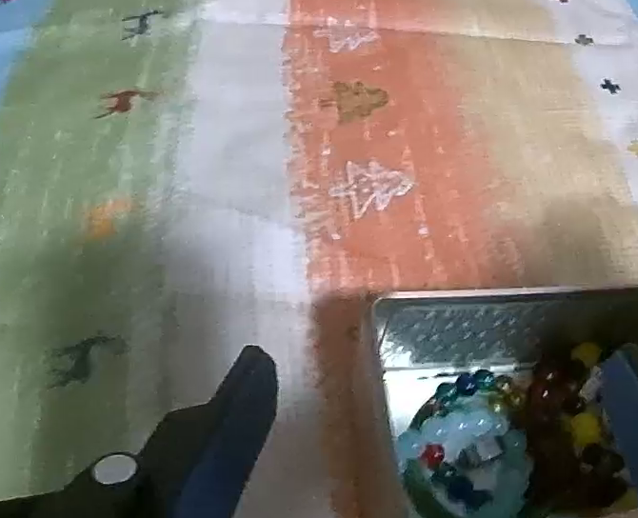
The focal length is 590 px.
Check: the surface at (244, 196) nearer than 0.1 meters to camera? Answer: No
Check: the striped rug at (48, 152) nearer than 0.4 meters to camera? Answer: Yes
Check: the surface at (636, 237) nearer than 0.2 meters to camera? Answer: No
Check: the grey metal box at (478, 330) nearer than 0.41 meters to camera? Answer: Yes
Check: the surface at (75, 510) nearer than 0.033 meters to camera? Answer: No
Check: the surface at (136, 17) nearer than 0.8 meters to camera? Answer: Yes
